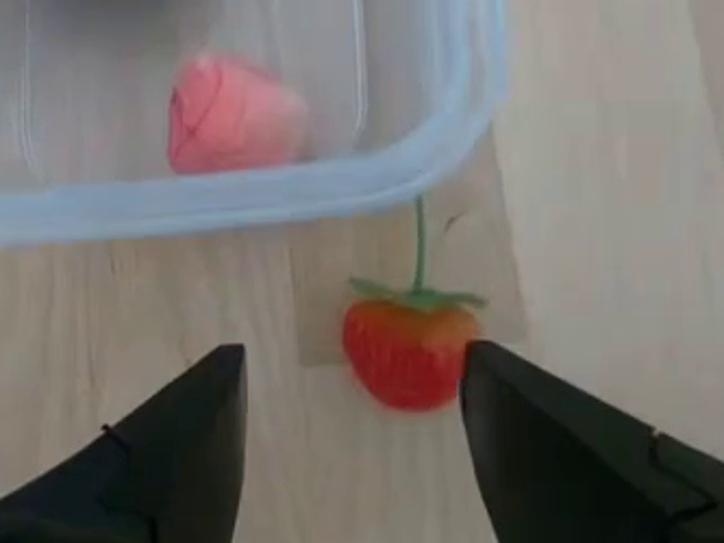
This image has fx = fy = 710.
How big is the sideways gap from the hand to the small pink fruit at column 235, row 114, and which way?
Maybe 2.0 cm left.
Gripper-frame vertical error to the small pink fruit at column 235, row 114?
The gripper should go 3.3 cm up.
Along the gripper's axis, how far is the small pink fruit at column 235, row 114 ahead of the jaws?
3.6 cm or so.
